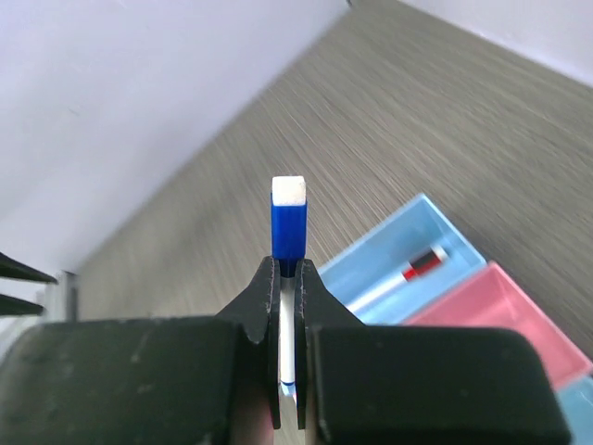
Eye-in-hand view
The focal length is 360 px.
### For this image, determine the depth of the red cap near (412, 271).
Around 0.317 m.

### For this image, determine the depth of the surface at (94, 247).
Around 0.681 m.

### For this image, determine the depth of the surface at (29, 234).
Around 0.615 m.

### For this image, determine the depth of the surface at (403, 107).
Around 0.414 m.

### For this image, determine the depth of the surface at (536, 167).
Around 0.307 m.

